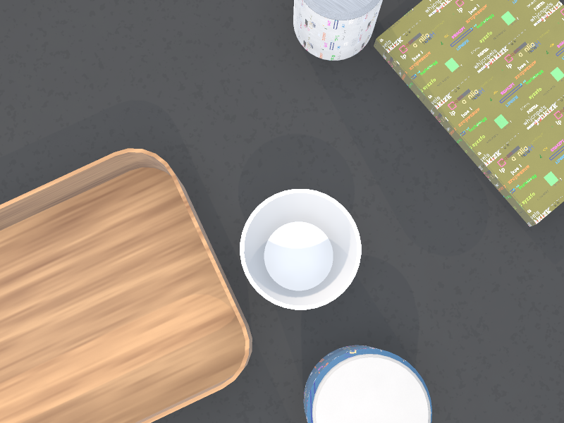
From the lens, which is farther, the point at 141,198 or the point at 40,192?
the point at 141,198

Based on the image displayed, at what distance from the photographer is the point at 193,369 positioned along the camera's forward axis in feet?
2.684

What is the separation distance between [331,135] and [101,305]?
23.0 cm

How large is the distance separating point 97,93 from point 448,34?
11.31 inches

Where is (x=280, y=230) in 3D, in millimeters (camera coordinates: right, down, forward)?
(-1, 15, 829)

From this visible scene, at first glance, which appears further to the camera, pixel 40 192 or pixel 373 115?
pixel 373 115

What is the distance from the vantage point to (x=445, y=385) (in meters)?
0.820

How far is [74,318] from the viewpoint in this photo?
822mm

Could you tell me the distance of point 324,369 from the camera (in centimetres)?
71.0

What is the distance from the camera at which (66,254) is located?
2.716ft

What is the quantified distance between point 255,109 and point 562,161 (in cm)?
24.8

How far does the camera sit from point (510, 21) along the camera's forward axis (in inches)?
32.58

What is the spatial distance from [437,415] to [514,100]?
25.6 cm

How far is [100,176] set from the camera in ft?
2.642

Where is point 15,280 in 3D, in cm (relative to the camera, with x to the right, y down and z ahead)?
(-21.3, 5.5, 82.5)

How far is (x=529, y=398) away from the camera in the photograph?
0.819m
